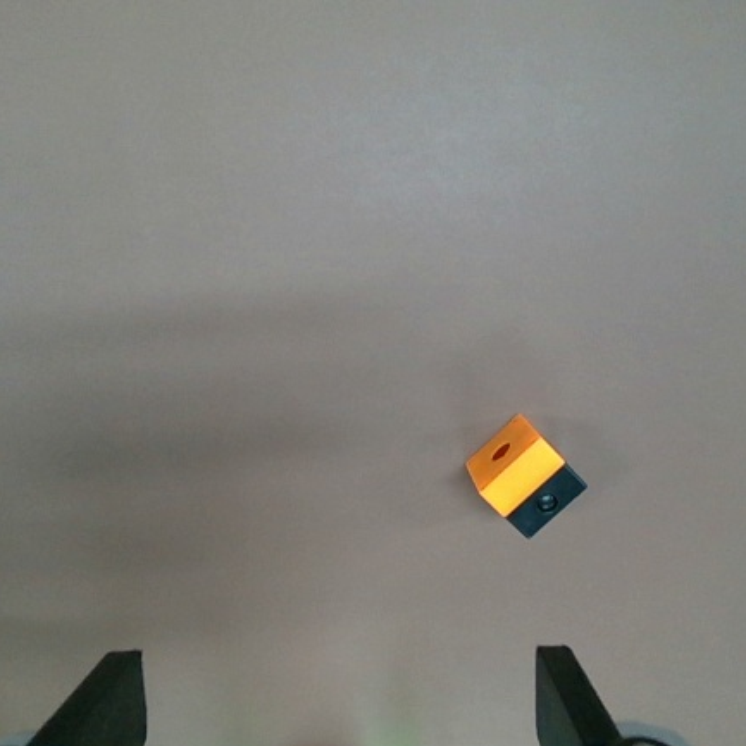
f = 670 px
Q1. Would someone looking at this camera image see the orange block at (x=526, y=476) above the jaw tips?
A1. Yes.

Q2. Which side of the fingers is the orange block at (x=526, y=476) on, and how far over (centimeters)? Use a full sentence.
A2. The side-to-side move that centers the gripper on the orange block at (x=526, y=476) is 13.5 centimeters to the right.

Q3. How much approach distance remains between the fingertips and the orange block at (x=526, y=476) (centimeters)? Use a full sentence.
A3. For the fingertips to be even with the orange block at (x=526, y=476), the arm must advance 40.2 centimeters.

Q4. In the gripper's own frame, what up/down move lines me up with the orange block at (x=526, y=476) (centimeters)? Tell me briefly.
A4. Move the gripper 3.8 centimeters down.

